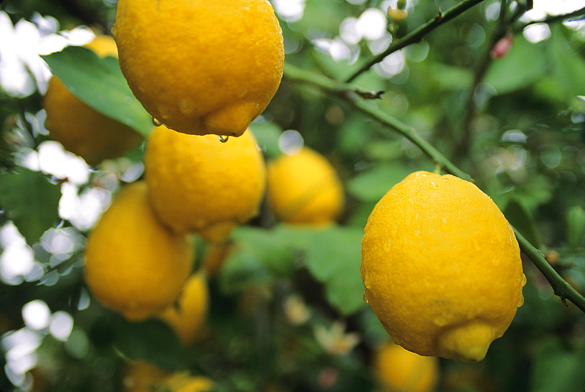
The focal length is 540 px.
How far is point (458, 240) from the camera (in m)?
0.24
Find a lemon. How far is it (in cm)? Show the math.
Pixel: (441, 267)
Edge pixels: (413, 173), (470, 360)
Span in the image = sqrt((470 - 413)**2 + (360 - 173)**2) = 195 px
True span ~ 8.7 cm
Distance from the camera = focal length * true span / span in the image = 540 * 8.7 / 195 = 24.1 cm
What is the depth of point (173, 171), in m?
0.33
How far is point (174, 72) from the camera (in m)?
0.22
